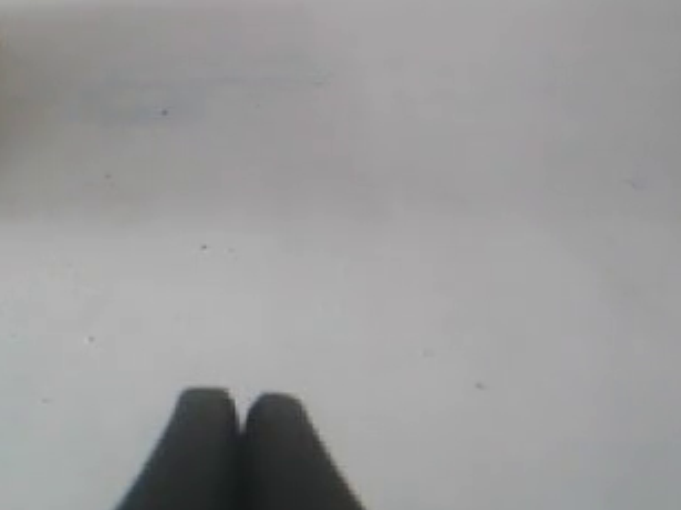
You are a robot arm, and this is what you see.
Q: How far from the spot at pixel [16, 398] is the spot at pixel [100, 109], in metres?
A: 0.169 metres
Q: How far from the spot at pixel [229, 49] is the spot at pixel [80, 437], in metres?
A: 0.238 metres
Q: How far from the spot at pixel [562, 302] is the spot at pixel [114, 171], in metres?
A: 0.179 metres
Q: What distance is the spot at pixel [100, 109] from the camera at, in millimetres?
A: 465 millimetres
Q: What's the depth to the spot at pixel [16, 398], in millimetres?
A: 334 millimetres
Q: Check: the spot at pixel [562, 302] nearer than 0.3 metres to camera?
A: no
